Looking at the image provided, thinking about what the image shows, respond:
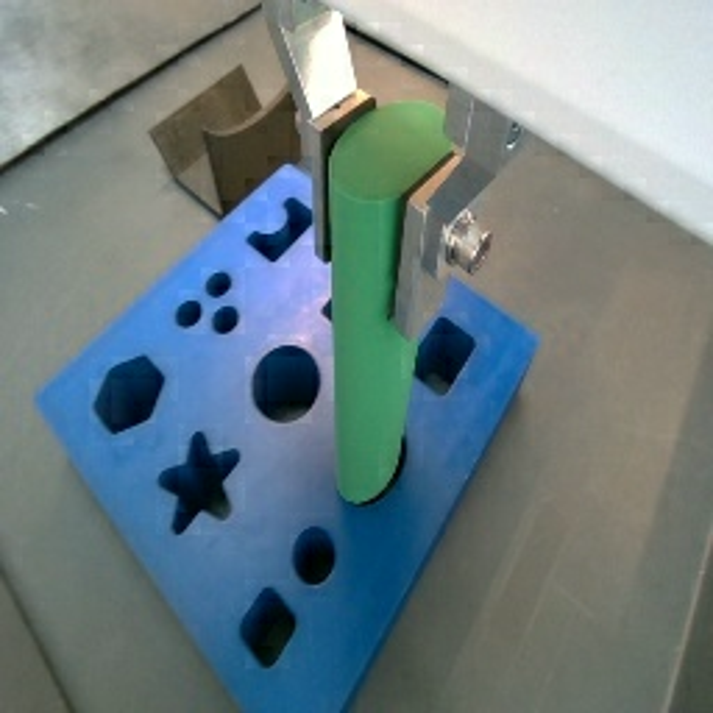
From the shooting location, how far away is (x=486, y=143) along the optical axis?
0.096 m

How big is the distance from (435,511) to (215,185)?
28.6 cm

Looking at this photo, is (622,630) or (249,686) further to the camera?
(622,630)

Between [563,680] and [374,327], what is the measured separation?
0.200 meters

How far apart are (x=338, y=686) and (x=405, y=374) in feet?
0.365

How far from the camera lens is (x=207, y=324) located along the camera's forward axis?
29.1 centimetres

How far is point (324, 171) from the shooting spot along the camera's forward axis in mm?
134

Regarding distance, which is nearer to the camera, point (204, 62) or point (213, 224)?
point (213, 224)

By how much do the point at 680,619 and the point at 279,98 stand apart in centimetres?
41.5

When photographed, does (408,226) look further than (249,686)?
No

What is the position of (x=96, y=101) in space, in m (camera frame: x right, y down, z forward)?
(-0.289, -0.222, 0.495)

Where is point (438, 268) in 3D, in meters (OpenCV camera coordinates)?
(0.024, -0.018, 0.115)

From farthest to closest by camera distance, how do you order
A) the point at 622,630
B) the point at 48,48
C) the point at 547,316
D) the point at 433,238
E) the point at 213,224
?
the point at 48,48 → the point at 213,224 → the point at 547,316 → the point at 622,630 → the point at 433,238

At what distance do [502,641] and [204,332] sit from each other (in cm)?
23.1

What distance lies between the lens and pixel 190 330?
0.289m

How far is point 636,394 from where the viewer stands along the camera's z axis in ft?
1.048

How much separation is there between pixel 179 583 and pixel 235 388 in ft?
0.291

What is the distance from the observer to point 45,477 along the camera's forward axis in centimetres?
29.7

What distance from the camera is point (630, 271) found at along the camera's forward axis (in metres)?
0.374

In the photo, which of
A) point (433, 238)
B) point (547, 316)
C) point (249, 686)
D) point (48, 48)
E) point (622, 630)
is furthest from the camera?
point (48, 48)

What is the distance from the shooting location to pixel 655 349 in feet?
1.104

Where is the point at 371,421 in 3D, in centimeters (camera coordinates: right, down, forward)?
(1.0, 2.0, 18.6)

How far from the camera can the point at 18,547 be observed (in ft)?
0.904
